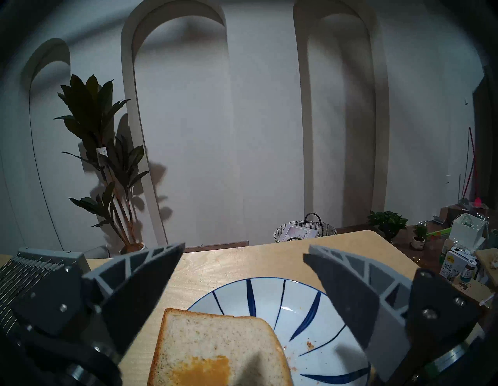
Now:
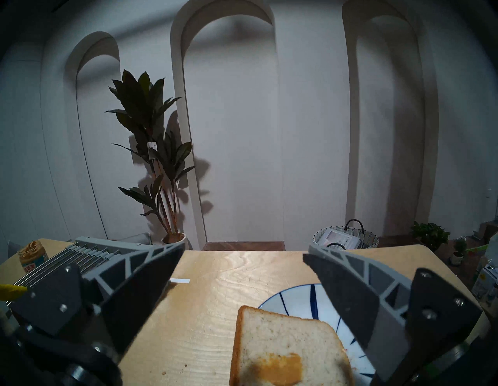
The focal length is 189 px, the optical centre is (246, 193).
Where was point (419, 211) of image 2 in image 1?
[375, 201]
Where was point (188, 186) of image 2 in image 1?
[143, 192]
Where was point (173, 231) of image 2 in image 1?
[131, 241]
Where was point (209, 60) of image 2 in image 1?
[161, 61]
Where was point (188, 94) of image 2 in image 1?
[139, 97]
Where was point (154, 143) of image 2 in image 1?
[104, 149]
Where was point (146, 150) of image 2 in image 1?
[96, 156]
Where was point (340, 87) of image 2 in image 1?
[291, 86]
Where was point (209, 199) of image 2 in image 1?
[168, 205]
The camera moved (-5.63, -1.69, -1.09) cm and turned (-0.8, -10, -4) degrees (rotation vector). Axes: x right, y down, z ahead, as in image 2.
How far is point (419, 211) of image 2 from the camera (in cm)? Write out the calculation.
Match in image 1: (375, 201)
Lens distortion: too large to triangulate
Depth ≈ 151.0 cm
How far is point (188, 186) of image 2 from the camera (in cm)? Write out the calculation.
Match in image 1: (143, 192)
Lens distortion: small
Without the rotation = (143, 192) rotated by (0.8, 10, 4) degrees = (183, 184)
Disparity in x = 183 − 188 = -5 px, too small to triangulate
Depth ≈ 160.2 cm
